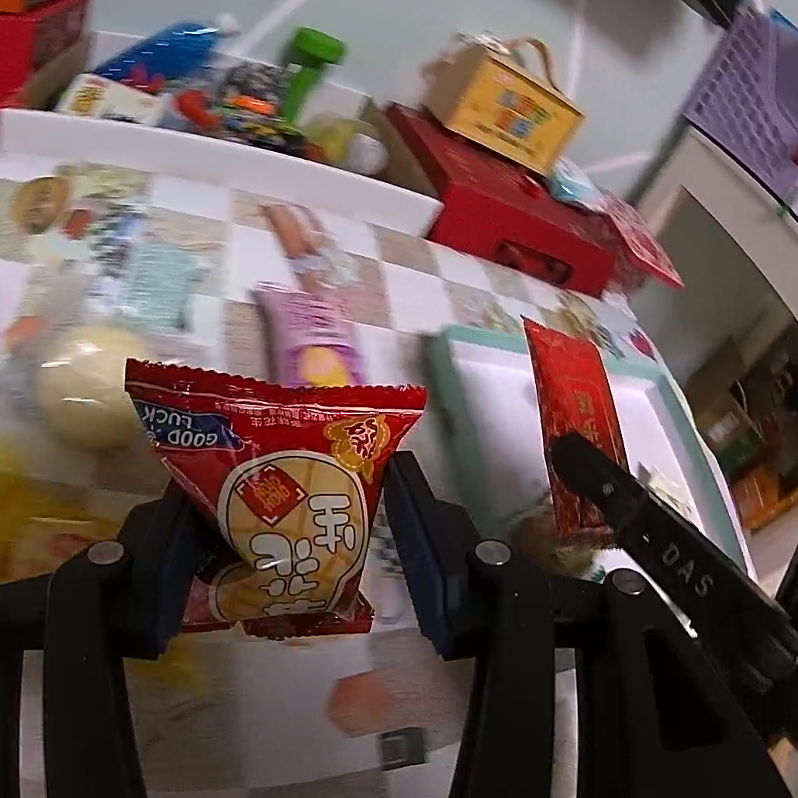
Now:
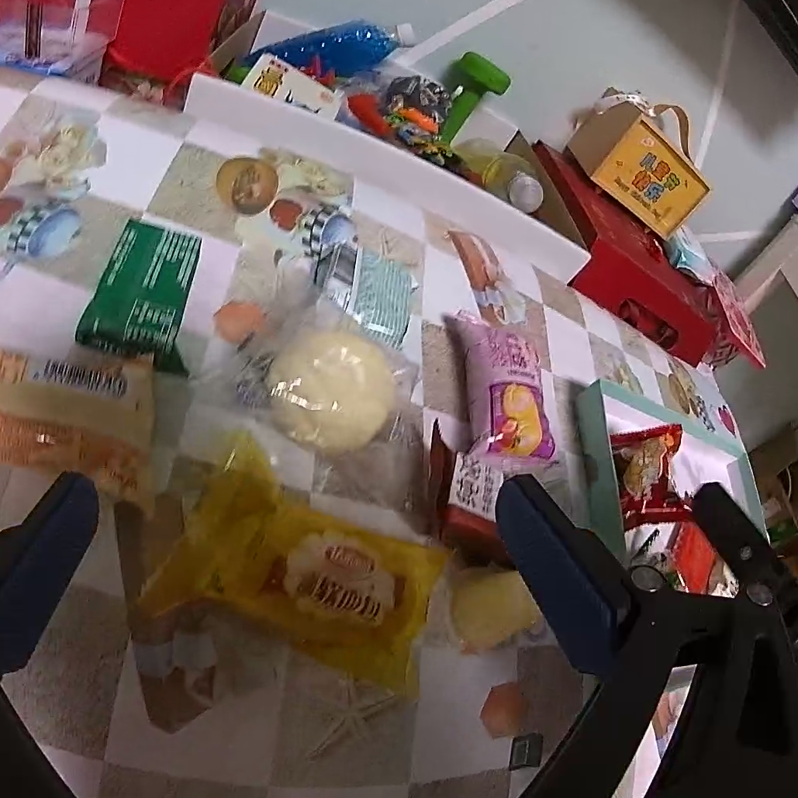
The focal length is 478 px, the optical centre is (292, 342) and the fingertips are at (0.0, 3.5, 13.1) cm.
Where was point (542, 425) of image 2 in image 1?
[353, 384]
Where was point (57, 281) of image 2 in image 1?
out of view
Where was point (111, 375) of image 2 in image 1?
out of view
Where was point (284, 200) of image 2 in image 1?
[77, 211]
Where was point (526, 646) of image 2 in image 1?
[379, 631]
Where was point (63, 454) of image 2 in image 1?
out of view
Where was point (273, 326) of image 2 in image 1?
[48, 332]
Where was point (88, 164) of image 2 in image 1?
out of view
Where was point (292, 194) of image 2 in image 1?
[85, 203]
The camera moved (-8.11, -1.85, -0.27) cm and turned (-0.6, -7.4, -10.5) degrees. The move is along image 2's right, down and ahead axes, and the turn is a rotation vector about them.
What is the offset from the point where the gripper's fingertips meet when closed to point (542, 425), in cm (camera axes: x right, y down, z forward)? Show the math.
Match in image 1: (353, 384)
Lens distortion: too large to triangulate
Depth ≈ 23.7 cm
Right of the camera ≈ 13.9 cm
Down from the camera ≈ 4.6 cm
From the fingertips = (right, down, depth) - fingertips = (13.9, 4.6, 23.7) - (0.0, 3.5, 13.1) = (13.9, 1.1, 10.6) cm
Is that point where the fingertips would close? no
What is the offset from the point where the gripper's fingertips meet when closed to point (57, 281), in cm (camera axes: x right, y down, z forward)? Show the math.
Match in image 1: out of view, so can't triangulate
Depth ≈ 21.7 cm
Right of the camera ≈ -11.7 cm
Down from the camera ≈ -3.0 cm
From the fingertips = (right, down, depth) - fingertips = (-11.7, -3.0, 21.7) - (0.0, 3.5, 13.1) = (-11.7, -6.5, 8.6) cm
Is that point where the fingertips would close? no
